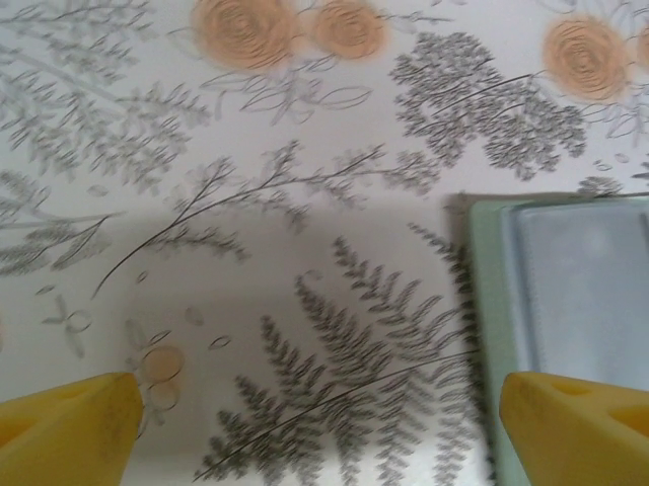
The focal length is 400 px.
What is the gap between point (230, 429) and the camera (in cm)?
12.8

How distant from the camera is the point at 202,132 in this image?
14.4 centimetres

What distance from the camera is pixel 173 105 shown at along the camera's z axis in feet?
0.47

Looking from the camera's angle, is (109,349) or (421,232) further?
(421,232)

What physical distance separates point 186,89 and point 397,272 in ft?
0.34

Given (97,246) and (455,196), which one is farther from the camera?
(455,196)

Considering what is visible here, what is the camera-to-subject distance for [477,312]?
5.69 inches

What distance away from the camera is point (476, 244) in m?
0.14

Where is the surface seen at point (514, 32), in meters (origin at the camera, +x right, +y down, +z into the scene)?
(0.081, -0.092, 0.170)

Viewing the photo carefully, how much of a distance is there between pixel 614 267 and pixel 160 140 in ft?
0.57

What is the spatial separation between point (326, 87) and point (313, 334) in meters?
0.09

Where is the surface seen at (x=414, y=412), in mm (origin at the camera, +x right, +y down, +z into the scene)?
(30, 59, 137)

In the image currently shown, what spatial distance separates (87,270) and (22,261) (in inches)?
0.81

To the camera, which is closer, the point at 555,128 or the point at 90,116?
the point at 90,116

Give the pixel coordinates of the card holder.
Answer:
(568,294)

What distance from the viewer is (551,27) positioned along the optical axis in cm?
17.3

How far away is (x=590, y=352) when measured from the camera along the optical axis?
0.453ft

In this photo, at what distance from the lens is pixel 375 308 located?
141mm
